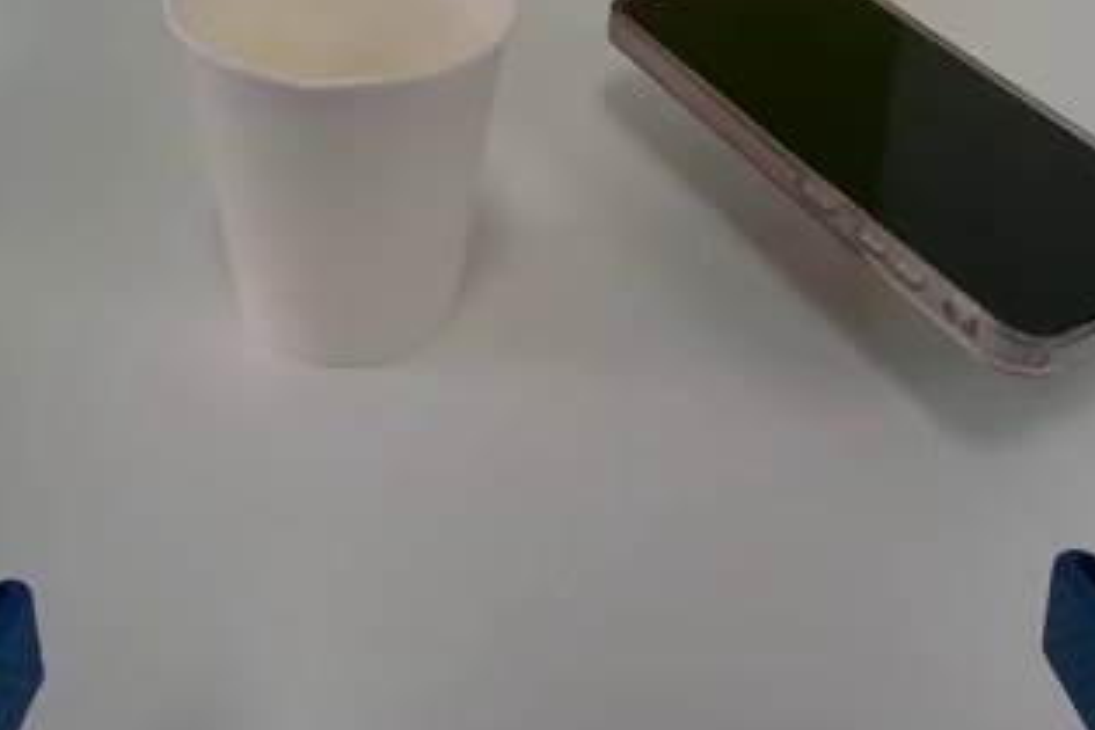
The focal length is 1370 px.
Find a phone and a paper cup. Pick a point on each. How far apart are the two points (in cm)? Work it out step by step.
Phone: at (919, 151), depth ≈ 33.2 cm
Paper cup: at (342, 130), depth ≈ 26.0 cm
Offset across the image ≈ 13.0 cm
Depth offset = 33.2 - 26.0 = 7.2 cm
Distance = √(offset across the image² + depth offset²) = √(13.0² + 7.2²) = 14.9 cm
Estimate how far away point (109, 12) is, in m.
0.430
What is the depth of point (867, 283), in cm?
35.0
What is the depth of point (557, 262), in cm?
34.7
